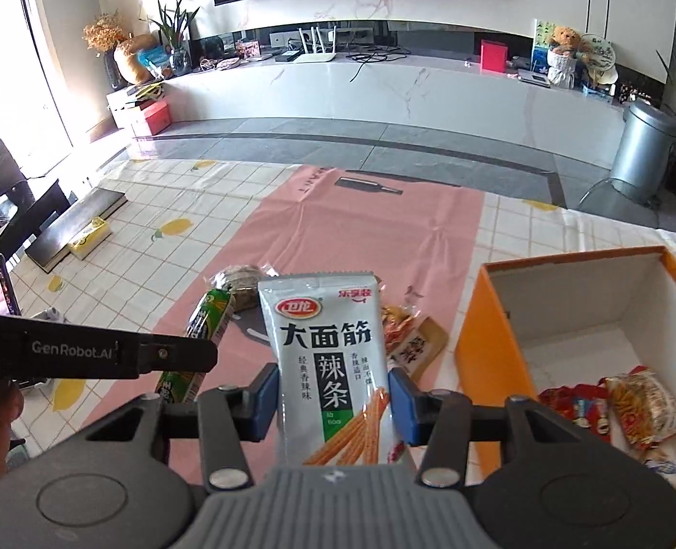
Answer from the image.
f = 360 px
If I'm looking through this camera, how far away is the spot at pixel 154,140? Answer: 1.85 metres.
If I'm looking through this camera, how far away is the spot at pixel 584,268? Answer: 0.24 metres.
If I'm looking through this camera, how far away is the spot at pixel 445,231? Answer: 0.42 metres.
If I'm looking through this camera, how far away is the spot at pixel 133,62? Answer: 1.73 metres.
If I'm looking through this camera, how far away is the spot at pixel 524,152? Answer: 1.38 metres.
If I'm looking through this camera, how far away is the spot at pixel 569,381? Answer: 0.27 metres.
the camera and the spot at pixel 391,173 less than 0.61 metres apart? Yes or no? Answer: No.
